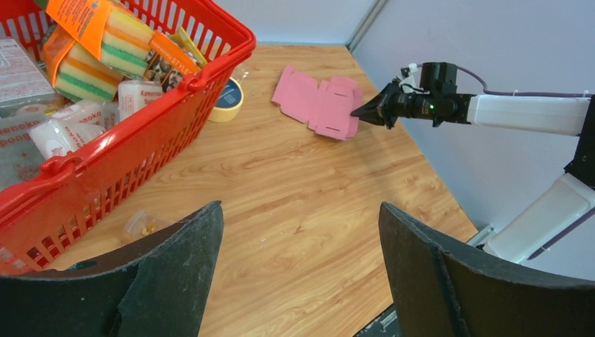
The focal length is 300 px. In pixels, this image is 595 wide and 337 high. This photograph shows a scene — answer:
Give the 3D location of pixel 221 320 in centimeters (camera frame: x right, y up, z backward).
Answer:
(-11.9, -21.6, -43.8)

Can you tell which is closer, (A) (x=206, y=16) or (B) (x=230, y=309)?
(A) (x=206, y=16)

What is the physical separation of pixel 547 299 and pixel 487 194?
3.060ft

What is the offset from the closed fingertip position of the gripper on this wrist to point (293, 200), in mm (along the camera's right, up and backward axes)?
(-17, -40, -455)

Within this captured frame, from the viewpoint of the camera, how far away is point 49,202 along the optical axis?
0.848 ft

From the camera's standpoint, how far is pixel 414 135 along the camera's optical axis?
97.8cm

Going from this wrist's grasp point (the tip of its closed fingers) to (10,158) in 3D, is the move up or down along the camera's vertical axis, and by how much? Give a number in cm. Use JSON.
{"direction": "up", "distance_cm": 3.1}

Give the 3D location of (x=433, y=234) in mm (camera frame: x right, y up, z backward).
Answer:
(46, -22, -105)

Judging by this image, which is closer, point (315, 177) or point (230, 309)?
point (230, 309)

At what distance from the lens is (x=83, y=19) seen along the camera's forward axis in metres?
0.384

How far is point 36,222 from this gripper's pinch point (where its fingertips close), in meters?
0.265

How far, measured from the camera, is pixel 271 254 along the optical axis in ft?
1.722

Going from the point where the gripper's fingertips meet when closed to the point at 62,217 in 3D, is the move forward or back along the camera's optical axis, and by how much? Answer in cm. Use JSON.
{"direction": "forward", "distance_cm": 15.8}

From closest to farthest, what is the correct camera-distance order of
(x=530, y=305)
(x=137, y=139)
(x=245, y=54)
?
(x=530, y=305) < (x=137, y=139) < (x=245, y=54)

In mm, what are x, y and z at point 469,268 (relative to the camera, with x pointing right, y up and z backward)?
(40, -24, -73)

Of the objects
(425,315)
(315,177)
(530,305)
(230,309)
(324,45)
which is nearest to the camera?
(530,305)

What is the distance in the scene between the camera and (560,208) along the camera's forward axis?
0.454 metres

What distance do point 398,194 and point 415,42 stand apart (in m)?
0.477

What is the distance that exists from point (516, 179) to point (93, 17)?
3.075 feet

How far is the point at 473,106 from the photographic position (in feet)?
1.814

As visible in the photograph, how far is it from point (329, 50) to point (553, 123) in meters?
0.666

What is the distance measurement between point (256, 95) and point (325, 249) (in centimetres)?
38.3

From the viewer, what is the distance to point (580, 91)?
64.6 centimetres

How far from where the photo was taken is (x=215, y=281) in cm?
46.3

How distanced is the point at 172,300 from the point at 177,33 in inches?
17.73

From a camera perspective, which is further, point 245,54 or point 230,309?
point 230,309

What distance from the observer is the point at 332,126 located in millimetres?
755
